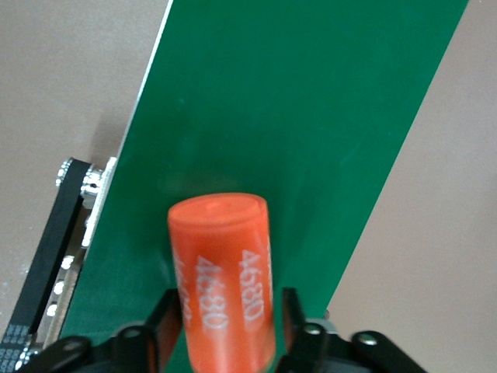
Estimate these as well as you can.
Which way should you move, and how far in each direction, so you point directly at the orange cylinder at pixel x=220, y=283? 0.2cm left and 2.7cm up
